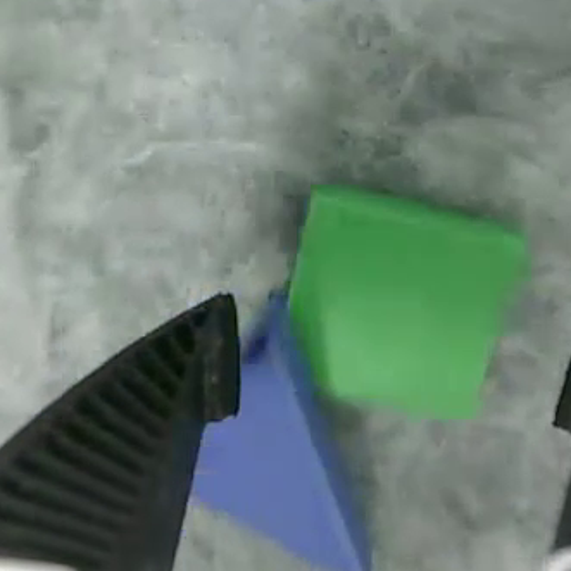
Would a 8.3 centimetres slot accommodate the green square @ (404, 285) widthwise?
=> yes
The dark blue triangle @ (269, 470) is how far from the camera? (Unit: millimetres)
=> 137 millimetres
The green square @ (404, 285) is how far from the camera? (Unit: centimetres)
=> 13.1 centimetres
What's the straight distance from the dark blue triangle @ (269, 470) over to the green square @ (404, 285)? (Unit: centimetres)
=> 4.1 centimetres
